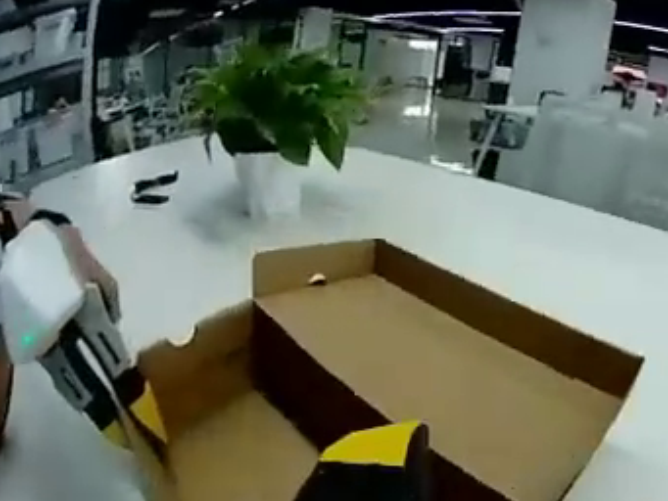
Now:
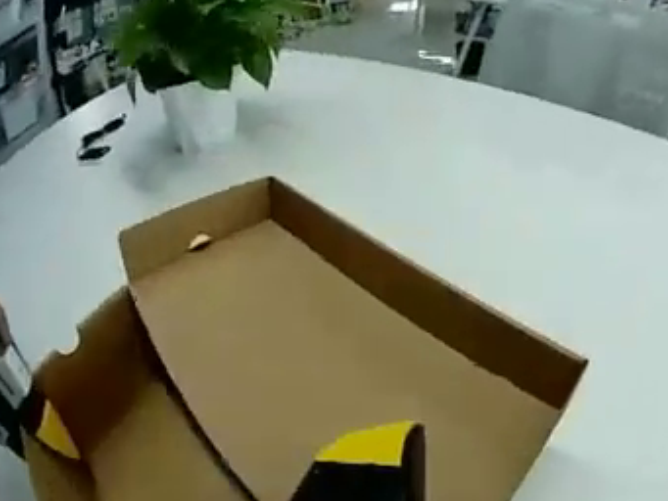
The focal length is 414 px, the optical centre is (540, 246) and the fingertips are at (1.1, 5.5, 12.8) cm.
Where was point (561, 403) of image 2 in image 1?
[623, 393]
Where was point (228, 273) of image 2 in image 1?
[348, 305]
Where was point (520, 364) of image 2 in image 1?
[587, 365]
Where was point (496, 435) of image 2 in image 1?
[567, 423]
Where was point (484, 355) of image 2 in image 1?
[560, 361]
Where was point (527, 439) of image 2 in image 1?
[594, 423]
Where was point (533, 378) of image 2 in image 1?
[599, 375]
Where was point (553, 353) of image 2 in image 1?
[616, 352]
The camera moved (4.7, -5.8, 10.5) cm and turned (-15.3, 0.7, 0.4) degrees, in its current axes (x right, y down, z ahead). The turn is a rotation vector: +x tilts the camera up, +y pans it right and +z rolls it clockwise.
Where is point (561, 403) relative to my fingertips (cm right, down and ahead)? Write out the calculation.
In image 1: (623, 393)
Lens distortion: small
Corrected for the turn = (623, 393) rotated by (15.3, -0.7, -0.4) degrees = (614, 276)
Parallax in y = 276 − 403 = -127 px
Pixels from centre = 276 − 246 = 30 px
Depth = (focal length × move down − pixels from centre × move ahead) ÷ parallax = (414 × (-5.8) − 30 × 10.5) ÷ (-127) = (-2401.2 − 315) ÷ (-127) = -2716.2 ÷ (-127) = 21.4 cm
Right of the camera ≈ 1.1 cm
Down from the camera ≈ 8.5 cm
From the fingertips = (right, down, depth) − fingertips = (1.1, 8.5, 21.4) − (1.1, 5.5, 12.8) = (0.0, 3.0, 8.6) cm
Between the fingers? no
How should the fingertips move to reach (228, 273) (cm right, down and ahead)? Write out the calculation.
In image 1: (348, 305)
Lens distortion: too large to triangulate
Depth by eye ≈ 23.6 cm
Right of the camera ≈ -22.7 cm
Down from the camera ≈ 1.9 cm
From the fingertips = (right, down, depth) − fingertips = (-22.7, 1.9, 23.6) − (1.1, 5.5, 12.8) = (-23.8, -3.6, 10.8) cm
Between the fingers? no
